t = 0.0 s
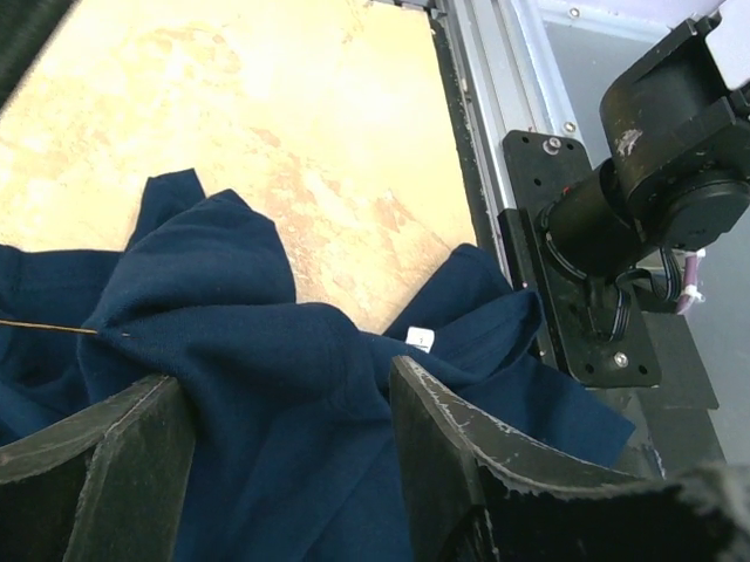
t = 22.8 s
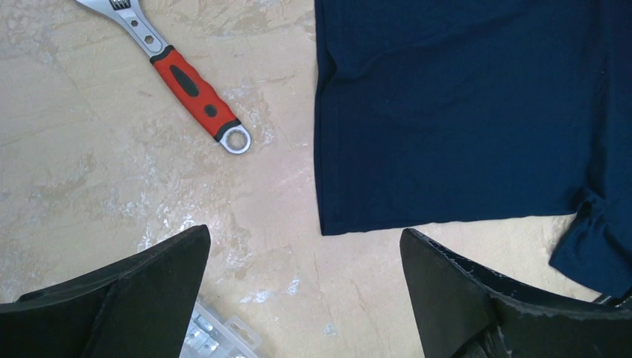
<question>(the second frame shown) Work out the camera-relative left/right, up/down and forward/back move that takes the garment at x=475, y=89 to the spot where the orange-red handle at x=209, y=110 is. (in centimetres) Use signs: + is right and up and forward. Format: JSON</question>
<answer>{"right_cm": -31.8, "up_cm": -4.3, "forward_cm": -7.6}</answer>
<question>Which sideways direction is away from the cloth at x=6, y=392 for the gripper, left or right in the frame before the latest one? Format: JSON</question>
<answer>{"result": "right"}</answer>
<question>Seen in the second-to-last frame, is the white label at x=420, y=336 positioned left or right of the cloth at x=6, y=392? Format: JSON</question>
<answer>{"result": "right"}</answer>
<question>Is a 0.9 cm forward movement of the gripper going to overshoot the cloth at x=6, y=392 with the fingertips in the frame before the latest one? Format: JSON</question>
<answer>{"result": false}</answer>
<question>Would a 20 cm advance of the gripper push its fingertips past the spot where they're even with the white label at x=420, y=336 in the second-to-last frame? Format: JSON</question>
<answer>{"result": true}</answer>
